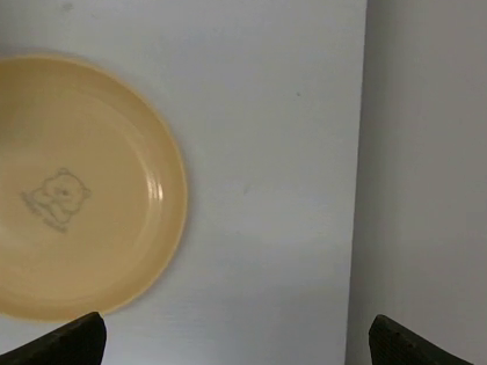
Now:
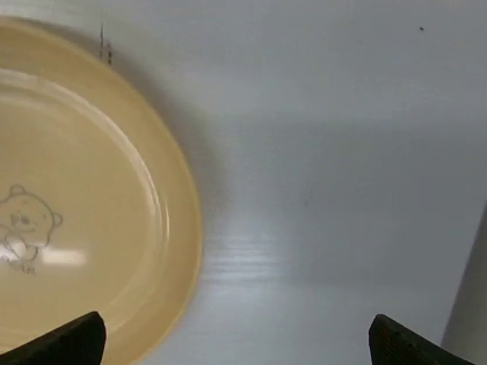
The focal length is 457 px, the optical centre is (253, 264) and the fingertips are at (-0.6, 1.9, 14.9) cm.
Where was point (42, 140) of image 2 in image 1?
[83, 138]
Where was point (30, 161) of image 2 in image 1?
[74, 152]
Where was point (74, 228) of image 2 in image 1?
[98, 200]
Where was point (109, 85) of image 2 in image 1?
[132, 104]
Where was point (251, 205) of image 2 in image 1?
[213, 193]
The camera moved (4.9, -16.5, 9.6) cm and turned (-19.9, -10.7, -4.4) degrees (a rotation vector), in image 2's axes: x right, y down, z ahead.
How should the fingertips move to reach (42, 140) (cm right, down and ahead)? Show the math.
In image 1: (83, 138)
Lens distortion: small
Corrected for the turn = (83, 138) rotated by (19.9, 10.7, 4.4) degrees = (172, -59)
Shift in y = -59 − 140 = -199 px
Pixels from centre = -59 − 264 = -323 px
Depth = (focal length × move down − pixels from centre × move ahead) ÷ shift = (457 × (-16.5) − (-323) × 9.6) ÷ (-199) = (-7540.5 − (-3100.8)) ÷ (-199) = -4439.7 ÷ (-199) = 22.3 cm
Right of the camera = (x − centre x) × depth ÷ focal length = (42 − 253) × 22.3 ÷ 457 = -10.3 cm
Down from the camera = (y − centre y) × depth ÷ focal length = (140 − 264) × 22.3 ÷ 457 = -6.1 cm
From the fingertips = (right, down, depth) − fingertips = (-10.3, -6.1, 22.3) − (-0.6, 1.9, 14.9) = (-9.7, -8.0, 7.4) cm
If I closed now, would that point be between the fingertips? no
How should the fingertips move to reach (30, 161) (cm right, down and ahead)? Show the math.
In image 1: (74, 152)
Lens distortion: small
Corrected for the turn = (74, 152) rotated by (19.9, 10.7, 4.4) degrees = (163, -40)
Shift in y = -40 − 161 = -201 px
Pixels from centre = -40 − 264 = -304 px
Depth = (focal length × move down − pixels from centre × move ahead) ÷ shift = (457 × (-16.5) − (-304) × 9.6) ÷ (-201) = (-7540.5 − (-2918.4)) ÷ (-201) = -4622.1 ÷ (-201) = 23.0 cm
Right of the camera ≈ -11.4 cm
Down from the camera ≈ -5.2 cm
From the fingertips = (right, down, depth) − fingertips = (-11.4, -5.2, 23.0) − (-0.6, 1.9, 14.9) = (-10.8, -7.1, 8.1) cm
If I closed now, would that point be between the fingertips? no
